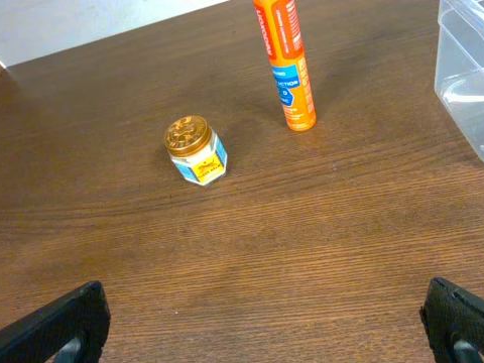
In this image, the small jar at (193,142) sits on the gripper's left.
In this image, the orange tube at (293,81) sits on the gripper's right.
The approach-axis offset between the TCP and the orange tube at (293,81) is 8 inches.
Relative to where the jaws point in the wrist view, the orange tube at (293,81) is 1 inch up.
